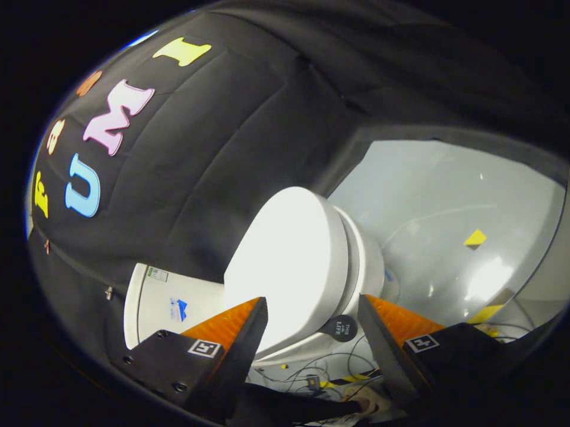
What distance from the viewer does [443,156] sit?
0.483 meters

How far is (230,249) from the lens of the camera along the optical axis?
946mm

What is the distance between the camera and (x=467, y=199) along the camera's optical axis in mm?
373

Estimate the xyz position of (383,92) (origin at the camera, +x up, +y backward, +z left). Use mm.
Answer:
(559, -547, -357)

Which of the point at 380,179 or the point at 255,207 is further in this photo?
the point at 255,207

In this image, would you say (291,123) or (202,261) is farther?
(202,261)

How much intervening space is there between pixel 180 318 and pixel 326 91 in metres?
1.058

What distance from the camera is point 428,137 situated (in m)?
0.564

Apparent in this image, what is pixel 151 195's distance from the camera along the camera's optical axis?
69.4 centimetres

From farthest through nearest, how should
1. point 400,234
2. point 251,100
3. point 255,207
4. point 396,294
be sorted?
point 255,207, point 251,100, point 400,234, point 396,294

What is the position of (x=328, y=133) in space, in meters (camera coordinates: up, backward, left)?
(0.417, -0.791, -0.181)

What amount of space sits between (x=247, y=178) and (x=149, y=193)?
0.449m

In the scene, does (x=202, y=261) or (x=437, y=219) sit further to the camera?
(x=202, y=261)

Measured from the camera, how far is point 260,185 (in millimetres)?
829

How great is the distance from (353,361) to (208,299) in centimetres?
47.4

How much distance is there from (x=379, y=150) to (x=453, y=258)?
62.1 centimetres

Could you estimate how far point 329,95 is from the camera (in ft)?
2.278

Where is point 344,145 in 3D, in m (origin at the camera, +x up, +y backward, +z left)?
(0.379, -0.845, -0.273)

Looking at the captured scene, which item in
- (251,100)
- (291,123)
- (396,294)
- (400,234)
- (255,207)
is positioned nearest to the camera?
(396,294)

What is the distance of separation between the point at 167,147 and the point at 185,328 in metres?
0.702

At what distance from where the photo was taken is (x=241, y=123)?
669mm

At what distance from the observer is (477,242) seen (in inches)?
12.05

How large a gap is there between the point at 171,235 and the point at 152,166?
0.372 metres
